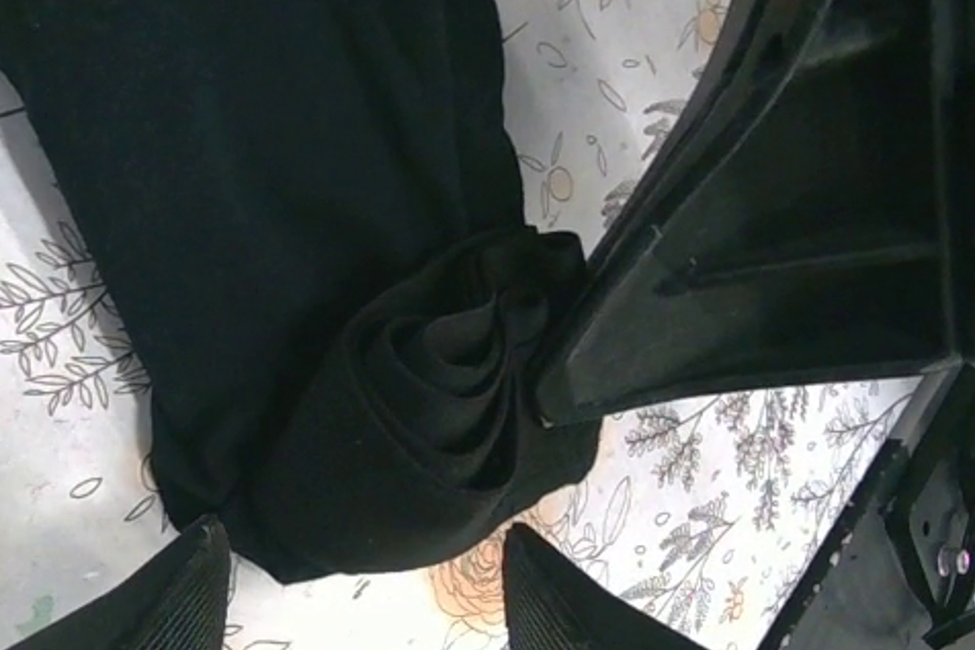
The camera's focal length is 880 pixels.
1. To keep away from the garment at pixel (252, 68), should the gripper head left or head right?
right
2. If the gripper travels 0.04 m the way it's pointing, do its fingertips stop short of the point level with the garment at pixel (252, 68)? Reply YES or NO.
YES
